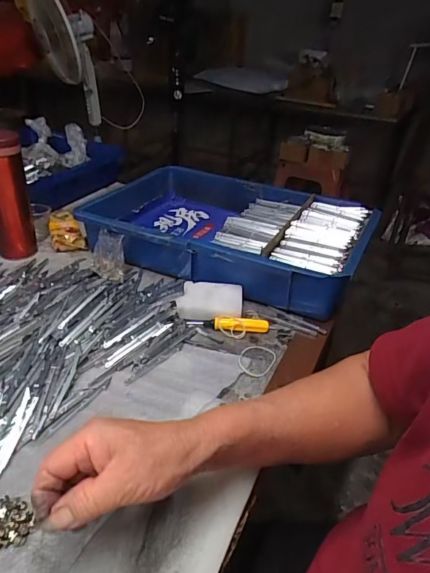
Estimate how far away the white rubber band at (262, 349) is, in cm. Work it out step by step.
Opposite edges: (238, 360), (276, 360)
Physical span ≈ 4.5 cm
Span in the image = 276 − 238 = 38 px
Focal length ≈ 420 px
Distance from the camera = focal length × physical span ÷ span in the image = 420 × 4.5 ÷ 38 = 49.7 cm
